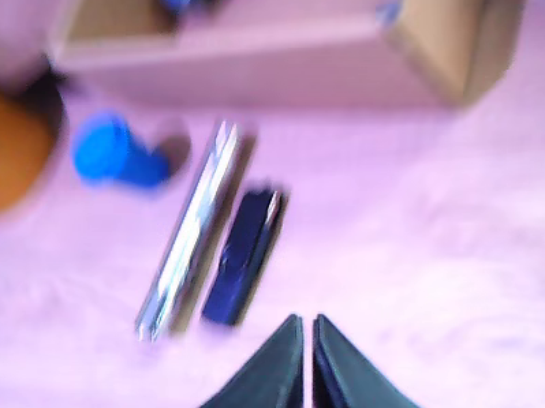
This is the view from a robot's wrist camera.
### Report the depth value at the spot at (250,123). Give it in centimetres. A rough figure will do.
33 centimetres

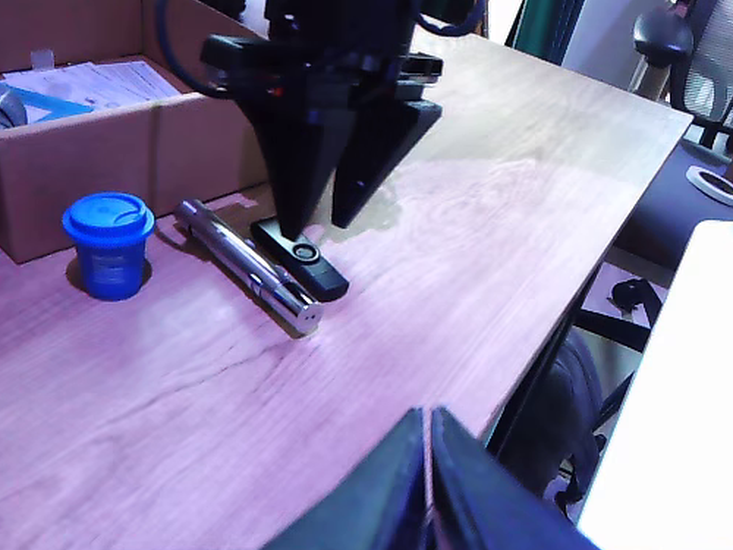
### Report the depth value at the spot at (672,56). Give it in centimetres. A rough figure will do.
108 centimetres

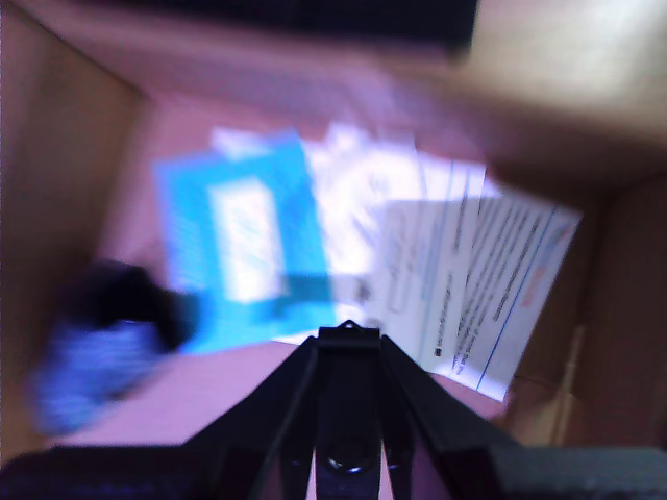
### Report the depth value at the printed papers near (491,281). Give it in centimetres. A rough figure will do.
19 centimetres

